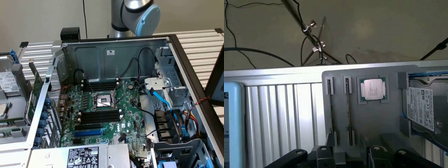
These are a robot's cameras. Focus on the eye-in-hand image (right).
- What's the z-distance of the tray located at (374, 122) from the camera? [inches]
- 11.6 in
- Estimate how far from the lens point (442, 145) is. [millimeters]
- 182 mm
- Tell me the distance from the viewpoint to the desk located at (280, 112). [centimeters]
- 30.3 cm
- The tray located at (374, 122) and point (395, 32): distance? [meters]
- 1.084 m
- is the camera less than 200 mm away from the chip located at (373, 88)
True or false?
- False
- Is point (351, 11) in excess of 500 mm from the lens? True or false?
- True
